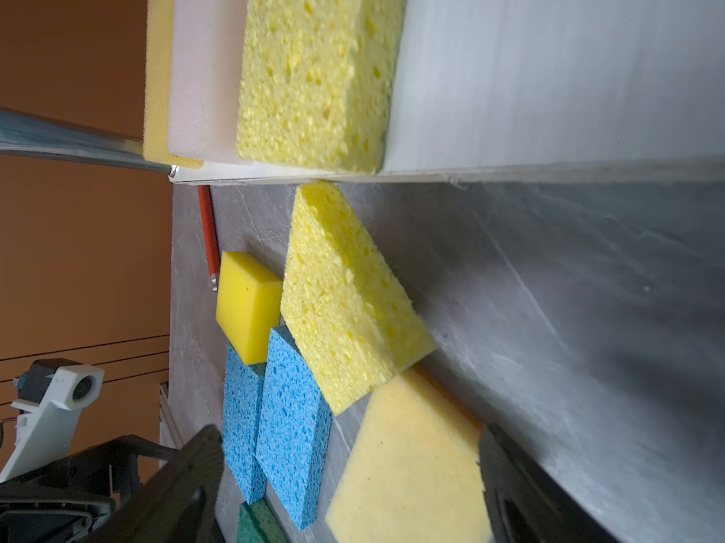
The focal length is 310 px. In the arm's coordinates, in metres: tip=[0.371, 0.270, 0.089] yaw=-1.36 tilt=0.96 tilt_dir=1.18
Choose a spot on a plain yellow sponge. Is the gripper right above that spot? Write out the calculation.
Plain yellow sponge: pixel (250, 289)
Going straight down, the gripper lands at: (471, 380)
Error right in the picture ~ -0.177 m
Error up in the picture ~ 0.033 m
Picture right, in the arm's axes = (cos(yaw), sin(yaw)) = (cos(-1.36), sin(-1.36)) = (0.209, -0.978)
Picture up, in the arm's axes = (-sin(yaw), cos(yaw)) = (0.978, 0.209)
Move = error right * picture right + error up * picture up = -0.177 * (0.209, -0.978) + 0.033 * (0.978, 0.209) = (-0.005, 0.180) m
Goal = tip + move = (0.371, 0.270) + (-0.005, 0.180) = (0.366, 0.450) m
Length of the move = sqrt((-0.005)**2 + 0.180**2) = 0.180 m
Lined up (within 0.02 m)? 0.180 >= 0.02, so no
